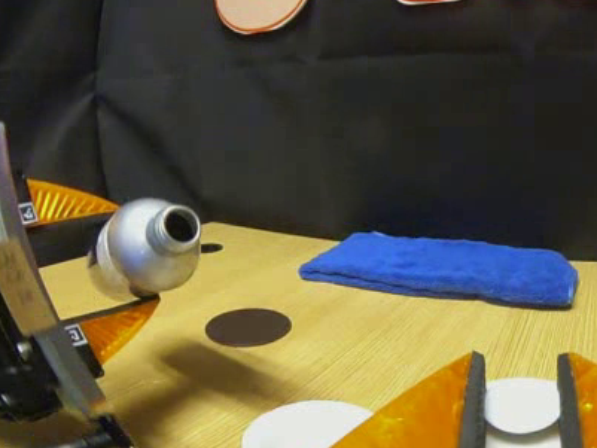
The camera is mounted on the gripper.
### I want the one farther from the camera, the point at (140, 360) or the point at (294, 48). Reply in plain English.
Between the point at (140, 360) and the point at (294, 48), the object deeper in the scene is the point at (294, 48).

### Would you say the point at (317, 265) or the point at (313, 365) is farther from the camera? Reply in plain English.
Of the point at (317, 265) and the point at (313, 365), the one with the larger depth is the point at (317, 265).

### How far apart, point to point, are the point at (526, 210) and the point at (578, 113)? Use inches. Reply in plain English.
The distance from the point at (526, 210) to the point at (578, 113) is 6.5 in.

